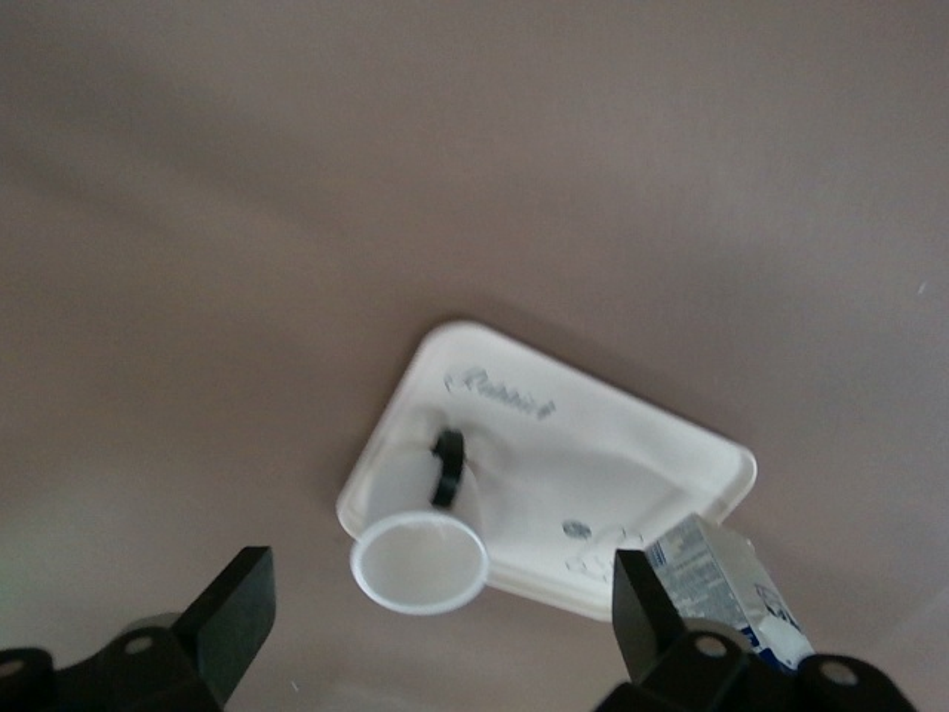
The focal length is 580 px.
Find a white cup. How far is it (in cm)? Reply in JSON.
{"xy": [420, 555], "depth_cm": 44.1}
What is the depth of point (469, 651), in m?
0.57
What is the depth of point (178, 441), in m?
0.44
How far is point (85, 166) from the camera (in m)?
0.35
